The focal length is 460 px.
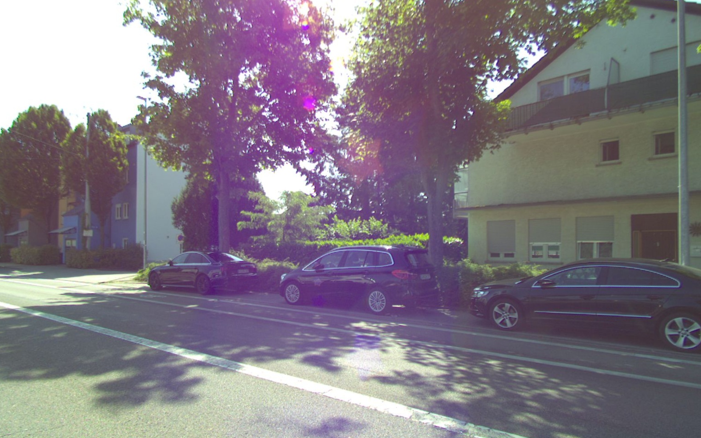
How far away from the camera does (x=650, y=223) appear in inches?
649

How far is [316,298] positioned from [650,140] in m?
12.9

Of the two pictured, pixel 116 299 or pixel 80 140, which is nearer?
pixel 116 299

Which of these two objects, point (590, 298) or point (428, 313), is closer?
point (590, 298)

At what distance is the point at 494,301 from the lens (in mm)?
9373

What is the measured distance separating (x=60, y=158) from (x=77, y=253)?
33.6 feet

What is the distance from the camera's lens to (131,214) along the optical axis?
33721 mm

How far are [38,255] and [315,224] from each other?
1008 inches

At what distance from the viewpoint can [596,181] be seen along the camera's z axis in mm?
17750

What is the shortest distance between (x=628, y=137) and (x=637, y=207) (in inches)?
95.5

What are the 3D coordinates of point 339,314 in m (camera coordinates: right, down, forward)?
(-0.29, 2.26, 11.09)

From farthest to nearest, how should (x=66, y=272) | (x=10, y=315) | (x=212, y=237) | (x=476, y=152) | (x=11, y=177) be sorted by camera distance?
1. (x=11, y=177)
2. (x=66, y=272)
3. (x=212, y=237)
4. (x=476, y=152)
5. (x=10, y=315)

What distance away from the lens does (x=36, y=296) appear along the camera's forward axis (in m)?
13.1

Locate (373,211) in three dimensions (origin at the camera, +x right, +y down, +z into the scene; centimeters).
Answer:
(180, -61, 3808)

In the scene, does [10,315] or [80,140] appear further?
[80,140]

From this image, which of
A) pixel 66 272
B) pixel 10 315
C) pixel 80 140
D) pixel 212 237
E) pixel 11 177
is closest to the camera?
pixel 10 315

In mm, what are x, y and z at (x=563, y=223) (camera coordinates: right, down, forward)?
(8142, 184, 18457)

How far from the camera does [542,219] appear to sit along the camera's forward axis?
1906 centimetres

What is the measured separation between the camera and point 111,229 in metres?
35.5

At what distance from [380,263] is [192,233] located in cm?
1772

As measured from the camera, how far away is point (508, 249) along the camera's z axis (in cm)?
1997

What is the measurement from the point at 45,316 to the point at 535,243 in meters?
17.2

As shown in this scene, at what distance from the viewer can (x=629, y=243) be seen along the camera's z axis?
16930 millimetres
